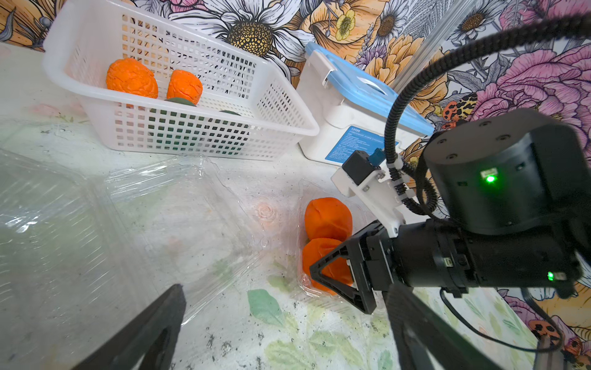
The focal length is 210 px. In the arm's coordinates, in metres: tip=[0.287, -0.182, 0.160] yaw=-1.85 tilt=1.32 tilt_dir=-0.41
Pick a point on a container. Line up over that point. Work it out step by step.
Container: at (347, 99)
Where the gripper would land: (212, 357)
Error right in the picture ≈ 0.126 m
Error up in the picture ≈ 0.340 m
Picture right, in the arm's axes = (cos(yaw), sin(yaw)) = (cos(-1.85), sin(-1.85)) = (-0.276, -0.961)
Picture up, in the arm's axes = (-sin(yaw), cos(yaw)) = (0.961, -0.276)
Move = error right · picture right + error up · picture up = 0.126 · (-0.276, -0.961) + 0.340 · (0.961, -0.276) = (0.292, -0.215) m
New position = tip + move = (0.287, -0.182) + (0.292, -0.215) = (0.579, -0.397) m
Length of the move = √(0.292² + (-0.215)²) = 0.363 m
Lined up before the move (within 0.02 m)? 0.363 ≥ 0.02, so no
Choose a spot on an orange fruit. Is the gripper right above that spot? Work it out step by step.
Orange fruit: at (130, 77)
Where the gripper would land: (212, 357)
Error right in the picture ≈ -0.203 m
Error up in the picture ≈ 0.280 m
Picture right, in the arm's axes = (cos(yaw), sin(yaw)) = (cos(-1.85), sin(-1.85)) = (-0.276, -0.961)
Picture up, in the arm's axes = (-sin(yaw), cos(yaw)) = (0.961, -0.276)
Move = error right · picture right + error up · picture up = -0.203 · (-0.276, -0.961) + 0.280 · (0.961, -0.276) = (0.325, 0.118) m
New position = tip + move = (0.287, -0.182) + (0.325, 0.118) = (0.612, -0.064) m
Length of the move = √(0.325² + 0.118²) = 0.346 m
Lined up (within 0.02 m)? 0.346 ≥ 0.02, so no
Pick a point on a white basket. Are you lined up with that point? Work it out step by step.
White basket: at (101, 31)
Where the gripper would land: (212, 357)
Error right in the picture ≈ -0.271 m
Error up in the picture ≈ 0.339 m
Picture right, in the arm's axes = (cos(yaw), sin(yaw)) = (cos(-1.85), sin(-1.85)) = (-0.276, -0.961)
Picture up, in the arm's axes = (-sin(yaw), cos(yaw)) = (0.961, -0.276)
Move = error right · picture right + error up · picture up = -0.271 · (-0.276, -0.961) + 0.339 · (0.961, -0.276) = (0.401, 0.167) m
New position = tip + move = (0.287, -0.182) + (0.401, 0.167) = (0.688, -0.015) m
Length of the move = √(0.401² + 0.167²) = 0.434 m
Lined up (within 0.02 m)? 0.434 ≥ 0.02, so no
